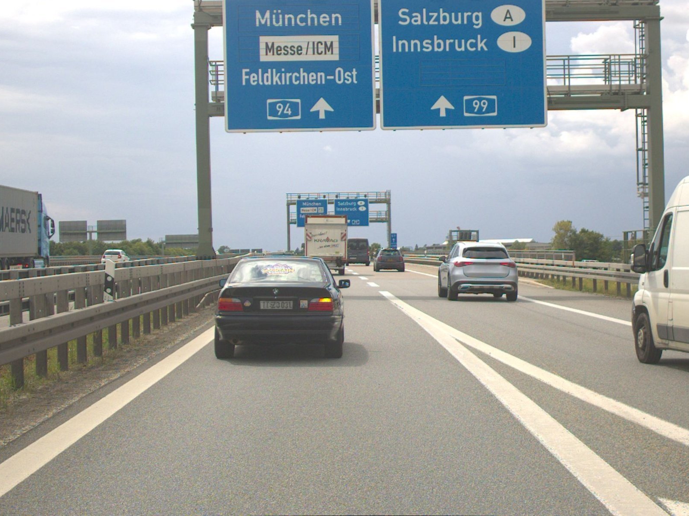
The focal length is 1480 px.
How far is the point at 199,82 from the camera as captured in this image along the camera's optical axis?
46587 mm

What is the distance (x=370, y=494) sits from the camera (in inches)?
352

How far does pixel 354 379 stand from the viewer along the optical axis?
16343 mm

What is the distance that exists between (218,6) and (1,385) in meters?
33.9

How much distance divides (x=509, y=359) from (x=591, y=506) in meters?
10.9

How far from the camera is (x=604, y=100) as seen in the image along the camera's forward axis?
47179mm

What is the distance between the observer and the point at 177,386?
1565cm

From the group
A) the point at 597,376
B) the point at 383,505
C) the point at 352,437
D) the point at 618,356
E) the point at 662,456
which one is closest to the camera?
the point at 383,505

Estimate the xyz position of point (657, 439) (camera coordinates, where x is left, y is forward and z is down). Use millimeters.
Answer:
(-2448, 11506, 1411)

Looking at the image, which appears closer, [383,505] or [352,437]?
[383,505]

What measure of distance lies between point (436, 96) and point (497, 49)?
97.2 inches

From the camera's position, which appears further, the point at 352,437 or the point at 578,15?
the point at 578,15

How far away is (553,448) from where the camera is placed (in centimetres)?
1091

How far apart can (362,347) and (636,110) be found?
28477mm

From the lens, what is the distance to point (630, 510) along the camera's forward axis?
27.5 feet

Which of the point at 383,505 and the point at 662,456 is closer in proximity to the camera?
the point at 383,505

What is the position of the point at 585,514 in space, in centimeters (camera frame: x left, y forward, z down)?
(-135, 826, 143)

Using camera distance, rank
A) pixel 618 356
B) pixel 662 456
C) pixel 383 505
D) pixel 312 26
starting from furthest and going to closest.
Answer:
pixel 312 26
pixel 618 356
pixel 662 456
pixel 383 505

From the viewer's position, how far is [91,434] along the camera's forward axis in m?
11.7

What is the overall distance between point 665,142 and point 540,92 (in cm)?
441

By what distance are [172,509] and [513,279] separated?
31.1 metres

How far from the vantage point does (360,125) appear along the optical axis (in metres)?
46.6

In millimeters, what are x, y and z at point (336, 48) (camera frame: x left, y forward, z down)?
(247, 46662, -6595)
